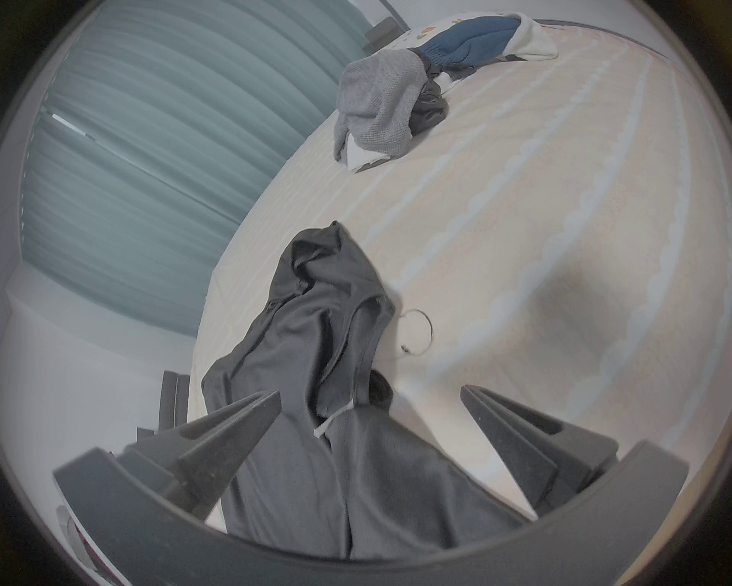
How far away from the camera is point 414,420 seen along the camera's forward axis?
0.410 feet

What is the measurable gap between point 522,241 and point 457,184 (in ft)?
0.295

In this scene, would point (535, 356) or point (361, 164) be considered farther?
point (361, 164)

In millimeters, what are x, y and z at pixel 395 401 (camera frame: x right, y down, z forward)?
(23, 82, 139)

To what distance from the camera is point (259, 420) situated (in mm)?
70

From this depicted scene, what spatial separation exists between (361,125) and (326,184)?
158mm

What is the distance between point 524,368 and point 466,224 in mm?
119

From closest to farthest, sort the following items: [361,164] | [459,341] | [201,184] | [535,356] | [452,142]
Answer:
[535,356], [459,341], [452,142], [361,164], [201,184]

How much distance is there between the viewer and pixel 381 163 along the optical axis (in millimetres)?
269

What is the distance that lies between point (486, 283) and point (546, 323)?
0.161 ft

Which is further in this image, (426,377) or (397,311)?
(397,311)

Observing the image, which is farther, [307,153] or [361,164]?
[307,153]

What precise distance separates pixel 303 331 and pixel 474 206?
22.1 centimetres

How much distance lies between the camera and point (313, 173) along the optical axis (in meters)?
0.464

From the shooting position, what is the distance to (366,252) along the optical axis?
216 mm

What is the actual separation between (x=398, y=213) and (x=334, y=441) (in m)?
0.217

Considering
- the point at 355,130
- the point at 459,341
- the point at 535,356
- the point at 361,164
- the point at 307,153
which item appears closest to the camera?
the point at 535,356

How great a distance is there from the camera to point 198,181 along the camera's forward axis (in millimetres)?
965

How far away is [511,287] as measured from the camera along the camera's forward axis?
11.6 centimetres

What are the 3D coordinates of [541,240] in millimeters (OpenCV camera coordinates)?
(127, -38, 110)

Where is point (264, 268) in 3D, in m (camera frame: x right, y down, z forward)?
(-0.229, -0.058, 0.416)

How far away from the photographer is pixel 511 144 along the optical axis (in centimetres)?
14.2

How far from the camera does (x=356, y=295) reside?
0.156m
